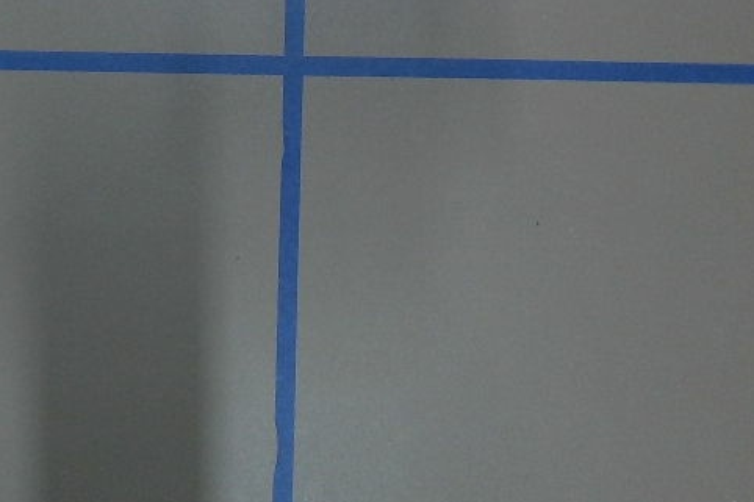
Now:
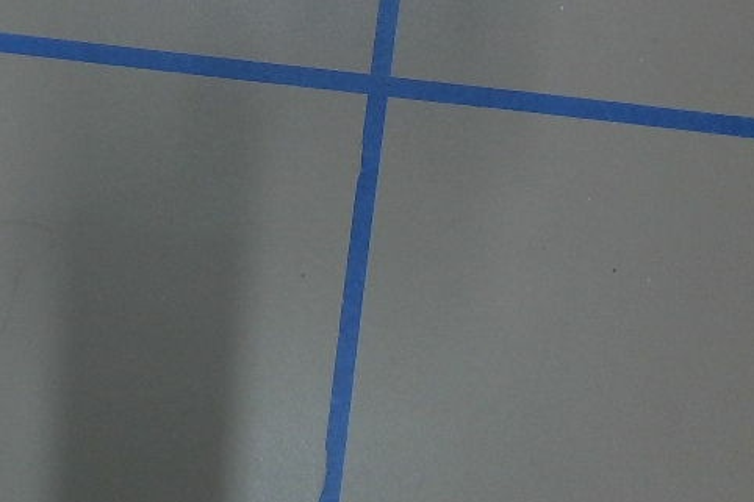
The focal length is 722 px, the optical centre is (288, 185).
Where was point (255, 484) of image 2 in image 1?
[210, 464]
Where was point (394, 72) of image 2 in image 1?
[307, 51]
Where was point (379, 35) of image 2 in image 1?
[289, 16]
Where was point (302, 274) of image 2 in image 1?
[237, 256]
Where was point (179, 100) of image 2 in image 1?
[100, 99]
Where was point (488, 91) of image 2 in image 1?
[400, 61]
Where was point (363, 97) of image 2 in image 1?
[279, 79]
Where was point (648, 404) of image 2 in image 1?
[583, 349]
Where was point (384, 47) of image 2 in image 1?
[295, 28]
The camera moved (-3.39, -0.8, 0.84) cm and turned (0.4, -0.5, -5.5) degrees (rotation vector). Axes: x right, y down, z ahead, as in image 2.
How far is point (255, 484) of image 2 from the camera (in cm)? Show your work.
Same point in image 1: (210, 464)
Lens distortion: small
Without the rotation = (210, 464) rotated by (-0.4, 0.5, 5.5) degrees = (190, 461)
Parallax in x = 190 - 255 = -65 px
Pixels from centre = 190 - 288 = -98 px
Depth = (focal length × move right - pixels from centre × move ahead) / parallax = (722 × (-3.39) - (-98) × 0.84) / (-65) = (-2447.58 - (-82.32)) / (-65) = -2365.26 / (-65) = 36.4 cm
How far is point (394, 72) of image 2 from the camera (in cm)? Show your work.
Same point in image 1: (307, 51)
Lens distortion: small
Without the rotation = (307, 51) rotated by (-0.4, 0.5, 5.5) degrees = (326, 59)
Parallax in x = 326 - 394 = -68 px
Pixels from centre = 326 - 288 = 38 px
Depth = (focal length × move right - pixels from centre × move ahead) / parallax = (722 × (-3.39) - 38 × 0.84) / (-68) = (-2447.58 - 31.92) / (-68) = -2479.5 / (-68) = 36.5 cm
